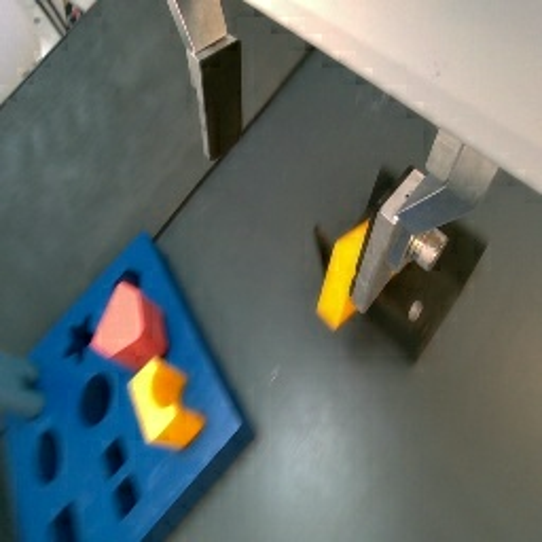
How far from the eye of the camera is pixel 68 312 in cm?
40.9

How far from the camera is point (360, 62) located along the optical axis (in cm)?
7.4

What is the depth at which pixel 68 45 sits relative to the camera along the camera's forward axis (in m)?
0.406

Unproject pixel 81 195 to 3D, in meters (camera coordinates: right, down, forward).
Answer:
(-0.240, -0.076, 0.431)

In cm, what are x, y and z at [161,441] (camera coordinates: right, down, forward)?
(-8.7, 10.7, 27.8)

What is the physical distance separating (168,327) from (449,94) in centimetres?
33.4

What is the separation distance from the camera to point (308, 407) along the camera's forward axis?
0.338 m

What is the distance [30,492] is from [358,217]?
42.1cm

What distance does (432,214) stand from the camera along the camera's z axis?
0.097 metres

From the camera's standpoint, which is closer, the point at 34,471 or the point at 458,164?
the point at 458,164

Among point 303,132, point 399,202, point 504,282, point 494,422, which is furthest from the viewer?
point 303,132

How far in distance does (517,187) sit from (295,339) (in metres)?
0.267

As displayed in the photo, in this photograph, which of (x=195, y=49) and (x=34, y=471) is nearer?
(x=195, y=49)

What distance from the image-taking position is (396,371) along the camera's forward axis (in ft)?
1.066

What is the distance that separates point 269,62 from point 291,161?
126 mm

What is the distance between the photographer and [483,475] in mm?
279

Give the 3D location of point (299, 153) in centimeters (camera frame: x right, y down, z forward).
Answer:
(4.7, -12.2, 44.9)

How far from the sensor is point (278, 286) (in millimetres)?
393

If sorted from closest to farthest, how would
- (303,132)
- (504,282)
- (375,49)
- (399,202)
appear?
1. (375,49)
2. (399,202)
3. (504,282)
4. (303,132)

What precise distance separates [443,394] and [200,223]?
328mm

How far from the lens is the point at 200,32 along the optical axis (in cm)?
13.5

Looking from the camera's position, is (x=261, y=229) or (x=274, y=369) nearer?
(x=274, y=369)

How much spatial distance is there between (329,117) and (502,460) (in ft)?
1.146
